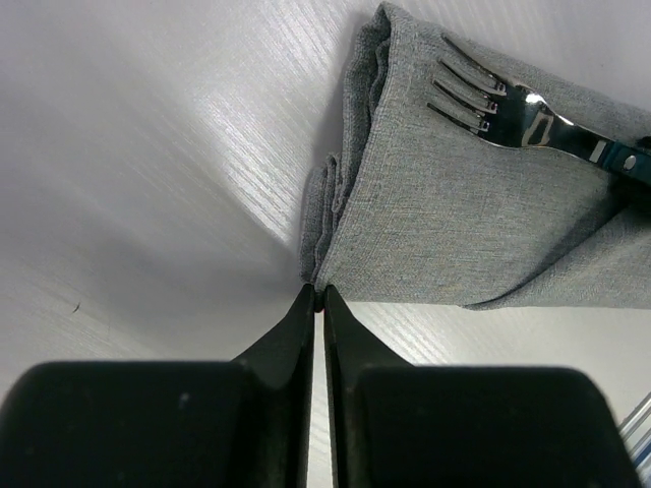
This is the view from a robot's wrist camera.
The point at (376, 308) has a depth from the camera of 0.166 m.
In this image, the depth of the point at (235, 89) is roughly 0.119 m.
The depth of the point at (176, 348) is 0.139 m.
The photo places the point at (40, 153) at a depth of 0.105 m.
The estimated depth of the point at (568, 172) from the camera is 0.168 m.
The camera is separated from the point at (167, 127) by 0.115 m.
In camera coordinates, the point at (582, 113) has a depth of 0.168 m.
